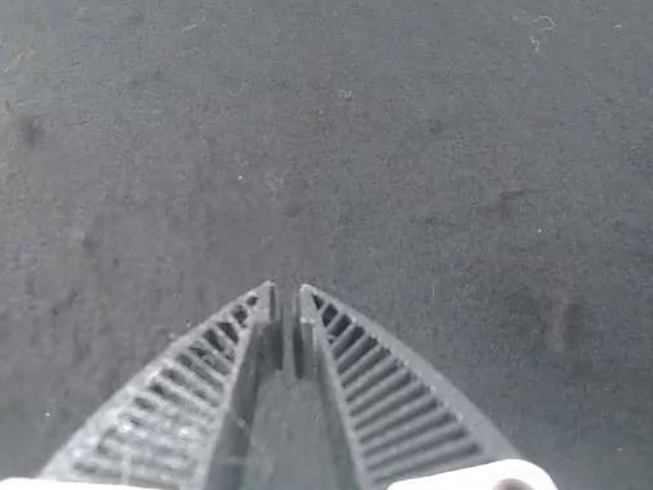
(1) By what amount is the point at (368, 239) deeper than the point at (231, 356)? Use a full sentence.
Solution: Subtracting the depth of the point at (231, 356) from that of the point at (368, 239) gives 4.5 inches.
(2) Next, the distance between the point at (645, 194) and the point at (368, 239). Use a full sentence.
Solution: The point at (645, 194) and the point at (368, 239) sit about 4.2 inches from each other.
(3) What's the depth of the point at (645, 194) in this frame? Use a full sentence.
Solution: The scene depth at the point at (645, 194) is 8.7 inches.
